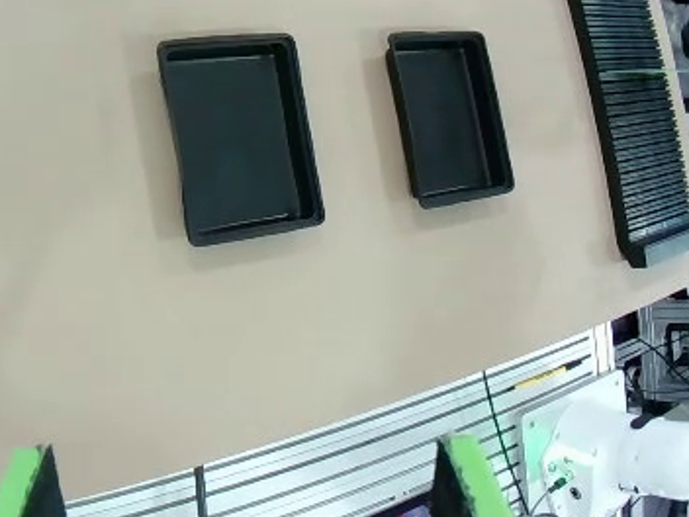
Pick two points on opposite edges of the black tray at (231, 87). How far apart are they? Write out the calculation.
Actual size ~ 18.8 cm
Opposite edges: (224, 38), (257, 235)
Apparent size = sqrt((257 - 224)**2 + (235 - 38)**2) = 200 px
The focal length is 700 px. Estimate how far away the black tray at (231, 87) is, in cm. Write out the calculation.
Depth = focal length * actual size / apparent size = 700 * 18.8 / 200 = 65.8 cm
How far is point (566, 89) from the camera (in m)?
0.856
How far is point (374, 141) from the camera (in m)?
0.734
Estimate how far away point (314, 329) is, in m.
0.695
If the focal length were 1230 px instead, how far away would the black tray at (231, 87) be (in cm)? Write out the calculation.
Depth = focal length * actual size / apparent size = 1230 * 18.8 / 200 = 115.6 cm
